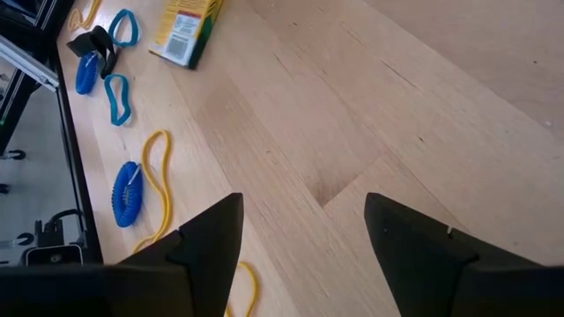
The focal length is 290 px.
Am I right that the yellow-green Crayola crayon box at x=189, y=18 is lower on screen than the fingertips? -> no
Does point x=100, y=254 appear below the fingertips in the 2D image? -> yes
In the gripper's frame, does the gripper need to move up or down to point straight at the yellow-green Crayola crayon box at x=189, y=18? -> up
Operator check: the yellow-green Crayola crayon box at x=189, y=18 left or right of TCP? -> left
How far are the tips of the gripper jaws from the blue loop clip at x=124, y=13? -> ~365 mm
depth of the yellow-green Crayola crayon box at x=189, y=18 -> ~247 mm
